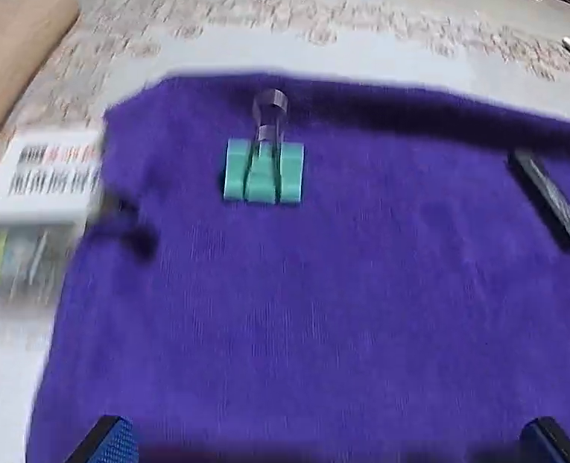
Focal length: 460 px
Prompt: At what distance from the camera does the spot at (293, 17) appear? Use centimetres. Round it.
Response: The spot at (293, 17) sits about 40cm away.

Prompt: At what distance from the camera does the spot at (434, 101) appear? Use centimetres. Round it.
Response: The spot at (434, 101) sits about 27cm away.

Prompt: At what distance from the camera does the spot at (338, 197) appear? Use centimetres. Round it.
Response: The spot at (338, 197) sits about 25cm away.

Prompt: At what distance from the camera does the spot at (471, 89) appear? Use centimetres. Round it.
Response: The spot at (471, 89) sits about 35cm away.

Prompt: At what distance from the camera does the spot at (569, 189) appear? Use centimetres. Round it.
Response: The spot at (569, 189) sits about 28cm away.

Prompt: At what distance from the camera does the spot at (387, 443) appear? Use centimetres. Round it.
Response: The spot at (387, 443) sits about 14cm away.

